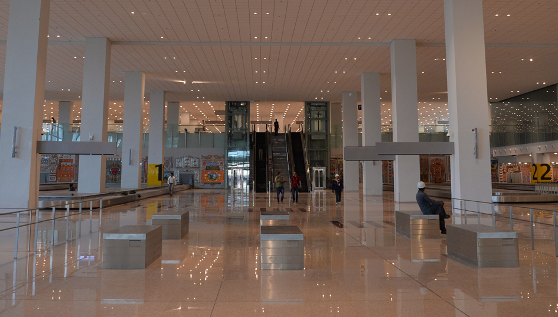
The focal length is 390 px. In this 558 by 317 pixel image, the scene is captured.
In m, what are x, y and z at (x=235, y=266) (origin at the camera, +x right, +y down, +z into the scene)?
(-0.70, 1.72, 6.14)

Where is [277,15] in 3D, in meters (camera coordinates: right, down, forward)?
(-0.05, -6.24, 16.83)

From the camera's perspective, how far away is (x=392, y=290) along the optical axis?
488 centimetres

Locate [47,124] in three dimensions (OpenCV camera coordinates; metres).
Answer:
(-19.26, -2.85, 32.06)

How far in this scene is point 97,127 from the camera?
1925cm

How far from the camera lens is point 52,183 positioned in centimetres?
3391

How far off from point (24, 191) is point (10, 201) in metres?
0.50

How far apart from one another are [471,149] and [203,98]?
2741cm

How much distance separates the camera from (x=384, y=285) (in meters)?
5.08

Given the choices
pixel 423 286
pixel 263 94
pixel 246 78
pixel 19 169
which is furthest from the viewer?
pixel 263 94

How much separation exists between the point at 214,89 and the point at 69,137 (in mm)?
12511

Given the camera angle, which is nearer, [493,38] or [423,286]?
[423,286]

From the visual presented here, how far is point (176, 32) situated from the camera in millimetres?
18953

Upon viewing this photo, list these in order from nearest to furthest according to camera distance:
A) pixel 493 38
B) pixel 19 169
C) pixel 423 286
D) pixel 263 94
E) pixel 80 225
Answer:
1. pixel 423 286
2. pixel 80 225
3. pixel 19 169
4. pixel 493 38
5. pixel 263 94

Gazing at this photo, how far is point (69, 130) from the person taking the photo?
31688 mm

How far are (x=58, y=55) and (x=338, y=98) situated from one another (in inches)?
876

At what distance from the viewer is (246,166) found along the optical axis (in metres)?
35.6

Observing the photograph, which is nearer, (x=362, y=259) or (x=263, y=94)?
(x=362, y=259)

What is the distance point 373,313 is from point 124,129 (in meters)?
24.0

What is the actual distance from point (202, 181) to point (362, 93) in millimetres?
17660

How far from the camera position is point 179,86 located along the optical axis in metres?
30.7

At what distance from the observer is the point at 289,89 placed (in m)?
31.7
